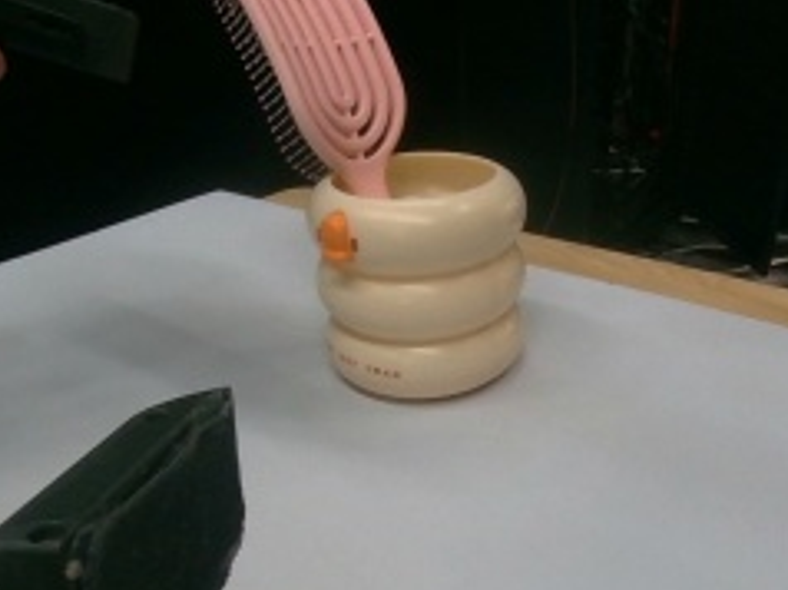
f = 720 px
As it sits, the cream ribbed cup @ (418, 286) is 9.9 centimeters tall.
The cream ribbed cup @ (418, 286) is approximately 9.6 centimeters in width.
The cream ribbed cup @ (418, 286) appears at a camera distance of 31.6 centimeters.
